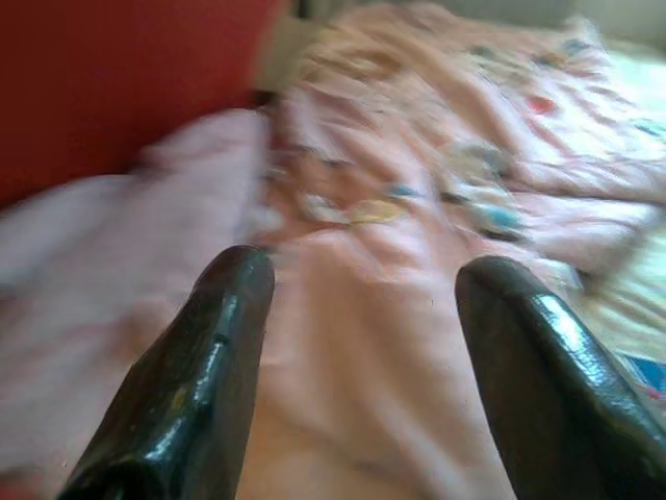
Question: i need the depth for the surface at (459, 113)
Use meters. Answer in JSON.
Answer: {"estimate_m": 0.637}

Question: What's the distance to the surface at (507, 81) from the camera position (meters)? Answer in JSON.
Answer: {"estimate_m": 0.803}

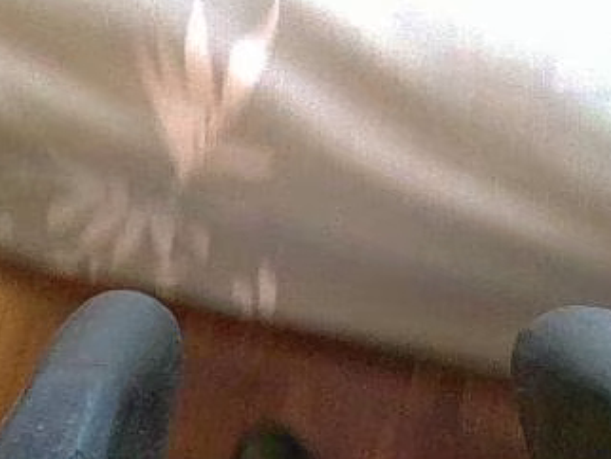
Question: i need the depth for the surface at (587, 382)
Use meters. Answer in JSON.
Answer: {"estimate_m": 0.082}

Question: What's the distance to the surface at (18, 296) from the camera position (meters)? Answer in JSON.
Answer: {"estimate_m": 0.649}

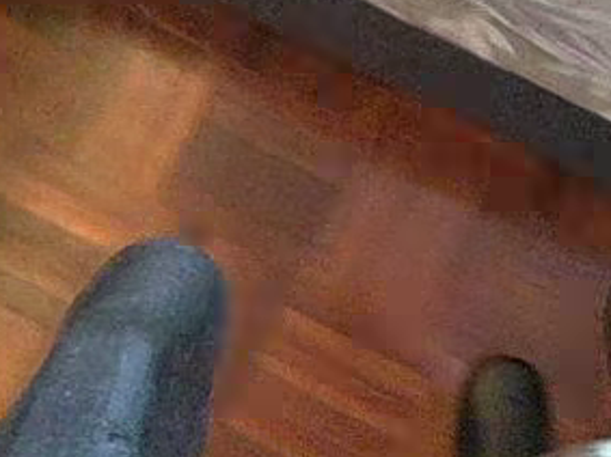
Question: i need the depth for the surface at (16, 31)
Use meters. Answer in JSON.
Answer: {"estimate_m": 0.688}

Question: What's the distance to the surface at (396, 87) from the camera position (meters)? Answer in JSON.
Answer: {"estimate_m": 0.668}

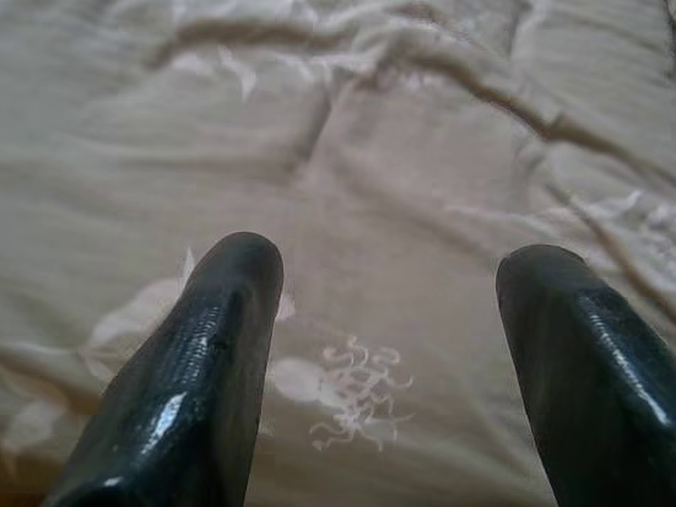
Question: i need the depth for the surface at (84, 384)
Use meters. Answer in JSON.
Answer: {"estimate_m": 0.246}

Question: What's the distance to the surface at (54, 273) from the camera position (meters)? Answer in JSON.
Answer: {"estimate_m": 0.259}

